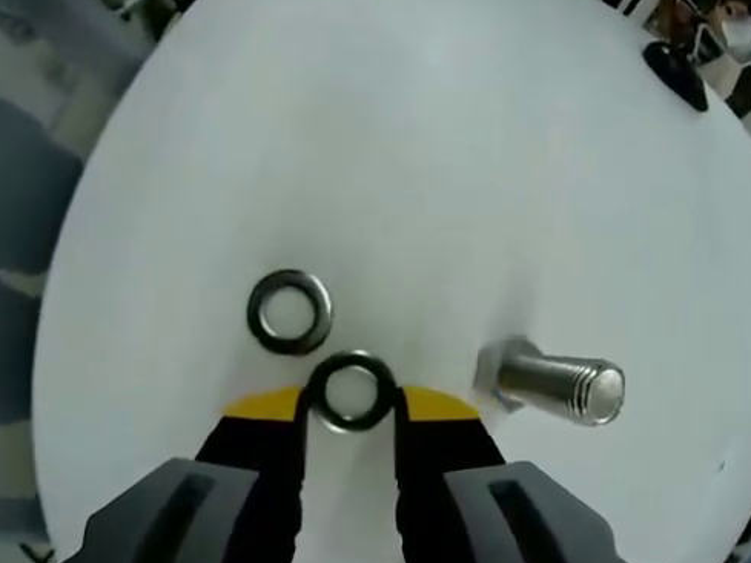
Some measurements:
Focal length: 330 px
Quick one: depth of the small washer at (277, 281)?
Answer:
Estimated at 13.1 centimeters.
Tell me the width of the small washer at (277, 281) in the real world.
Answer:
Roughly 3.5 centimeters.
